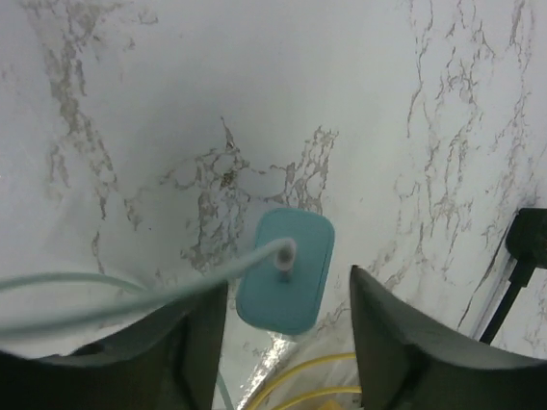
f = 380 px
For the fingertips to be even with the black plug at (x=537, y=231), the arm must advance 74 millimetres.
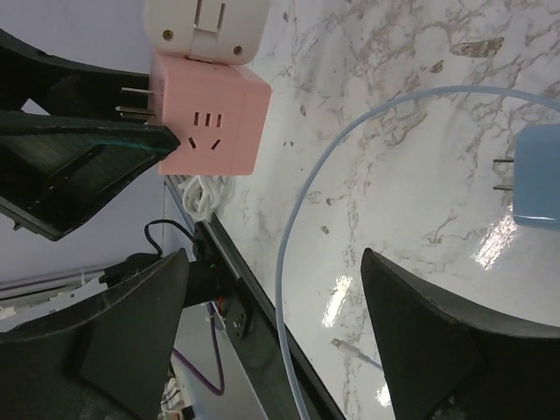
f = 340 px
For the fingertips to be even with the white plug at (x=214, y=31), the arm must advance 117 millimetres.
